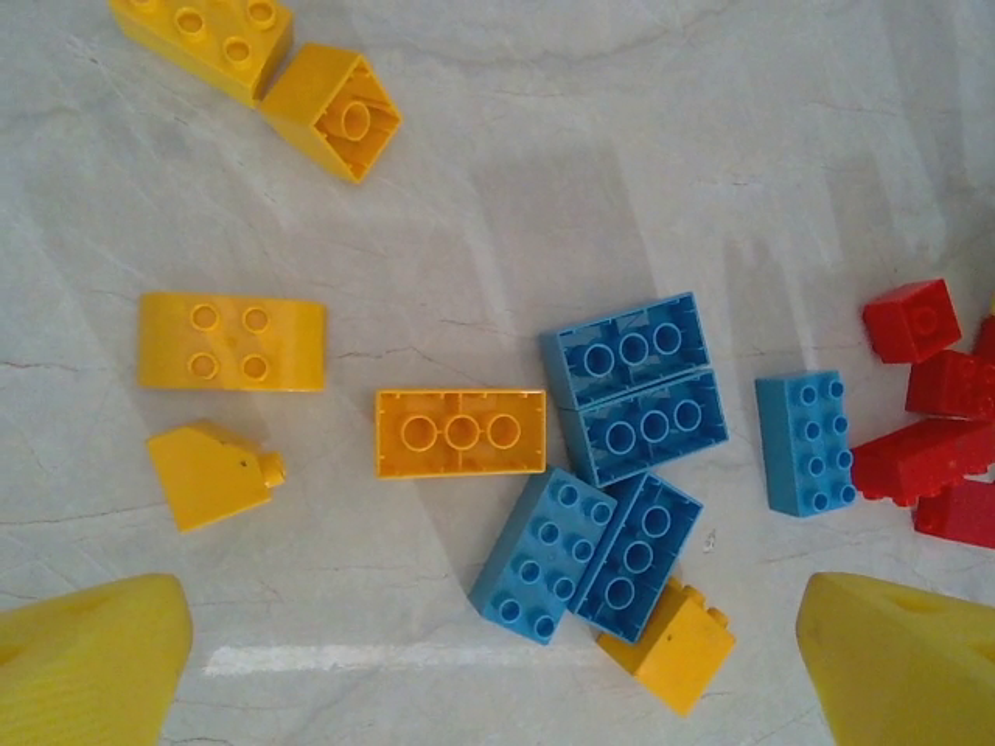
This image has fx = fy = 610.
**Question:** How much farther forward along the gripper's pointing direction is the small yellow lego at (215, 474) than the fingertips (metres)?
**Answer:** It's 0.089m.

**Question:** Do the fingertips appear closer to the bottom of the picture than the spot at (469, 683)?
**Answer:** No.

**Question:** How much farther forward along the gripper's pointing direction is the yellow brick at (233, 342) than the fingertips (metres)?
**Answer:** It's 0.119m.

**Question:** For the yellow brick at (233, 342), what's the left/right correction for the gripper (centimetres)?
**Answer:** About 8.5cm left, I think.

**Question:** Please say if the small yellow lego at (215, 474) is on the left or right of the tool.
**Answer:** Left, that's it.

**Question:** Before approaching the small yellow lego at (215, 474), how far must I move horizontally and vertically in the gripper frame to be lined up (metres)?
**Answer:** Shift 0.086m left and 0.039m down.

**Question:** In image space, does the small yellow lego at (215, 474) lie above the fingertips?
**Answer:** Yes.

